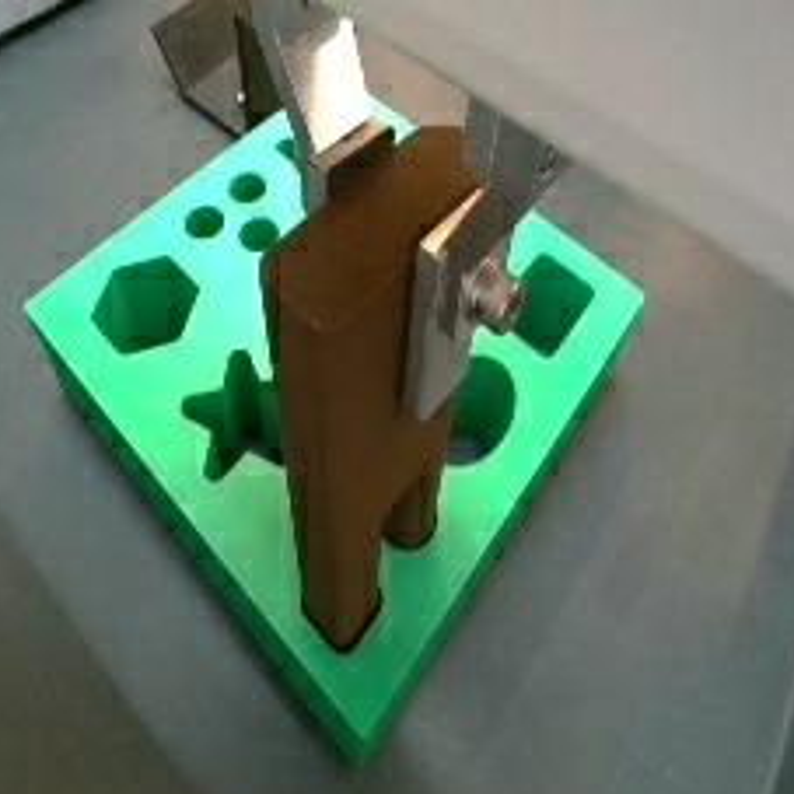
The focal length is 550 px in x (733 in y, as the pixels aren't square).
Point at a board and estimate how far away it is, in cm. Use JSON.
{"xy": [127, 369], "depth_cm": 25.5}
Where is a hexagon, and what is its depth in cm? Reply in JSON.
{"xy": [145, 309], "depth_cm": 30.3}
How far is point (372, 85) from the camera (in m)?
0.45
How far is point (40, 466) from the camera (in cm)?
28.7
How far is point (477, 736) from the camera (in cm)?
24.0
